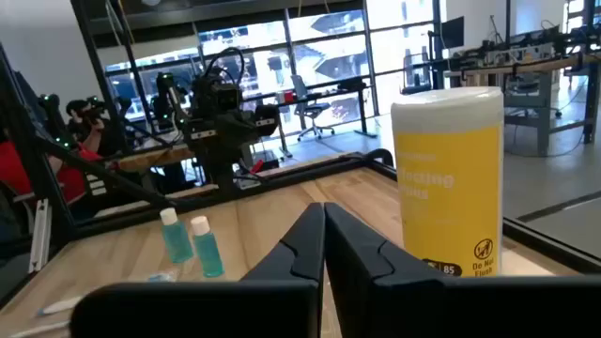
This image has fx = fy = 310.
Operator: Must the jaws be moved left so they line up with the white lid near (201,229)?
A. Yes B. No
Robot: A
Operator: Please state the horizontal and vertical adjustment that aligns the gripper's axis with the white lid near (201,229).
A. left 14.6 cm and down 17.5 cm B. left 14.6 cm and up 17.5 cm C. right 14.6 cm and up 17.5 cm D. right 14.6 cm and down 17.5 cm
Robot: A
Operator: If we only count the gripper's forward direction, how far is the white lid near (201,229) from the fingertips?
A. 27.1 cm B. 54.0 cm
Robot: A
